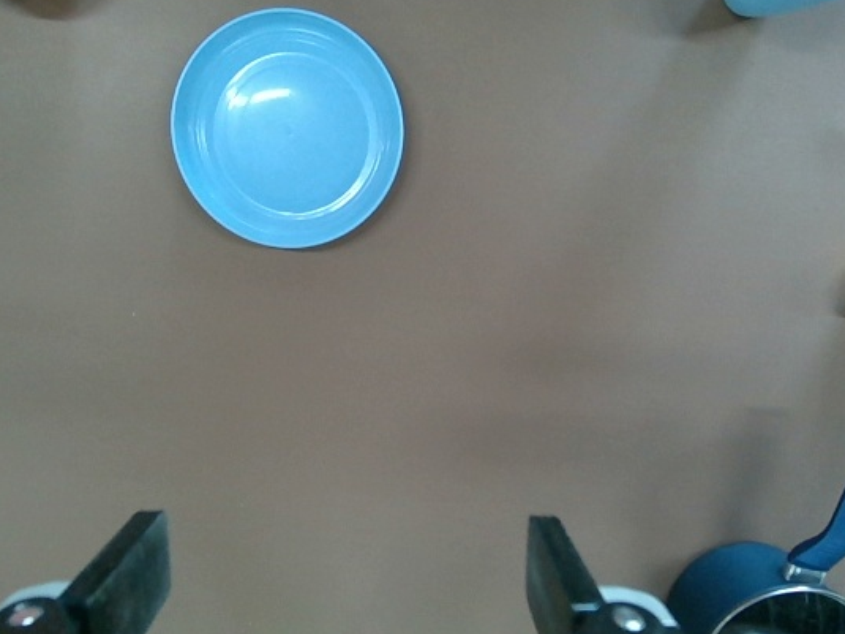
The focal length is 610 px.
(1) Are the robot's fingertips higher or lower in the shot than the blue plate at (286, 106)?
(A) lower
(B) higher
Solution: (A) lower
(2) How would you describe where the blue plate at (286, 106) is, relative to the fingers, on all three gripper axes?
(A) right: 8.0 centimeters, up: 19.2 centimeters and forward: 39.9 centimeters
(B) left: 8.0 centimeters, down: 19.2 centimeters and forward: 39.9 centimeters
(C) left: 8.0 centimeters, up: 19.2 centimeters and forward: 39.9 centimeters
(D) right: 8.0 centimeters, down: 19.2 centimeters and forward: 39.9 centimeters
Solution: (C) left: 8.0 centimeters, up: 19.2 centimeters and forward: 39.9 centimeters
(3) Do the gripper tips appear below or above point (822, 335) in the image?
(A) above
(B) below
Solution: (B) below
